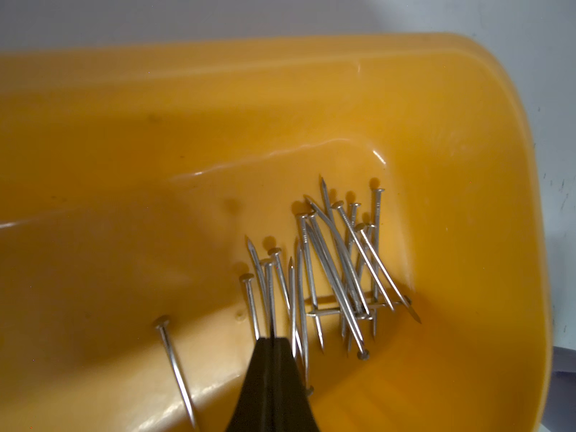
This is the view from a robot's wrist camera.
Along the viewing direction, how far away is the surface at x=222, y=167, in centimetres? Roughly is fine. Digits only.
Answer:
11
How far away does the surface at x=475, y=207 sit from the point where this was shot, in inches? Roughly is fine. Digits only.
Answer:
5
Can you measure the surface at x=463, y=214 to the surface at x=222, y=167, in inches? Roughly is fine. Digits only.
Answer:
5
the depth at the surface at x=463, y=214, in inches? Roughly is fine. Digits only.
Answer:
5
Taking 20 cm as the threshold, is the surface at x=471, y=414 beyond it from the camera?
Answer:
nope
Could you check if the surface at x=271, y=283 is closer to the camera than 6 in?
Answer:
yep
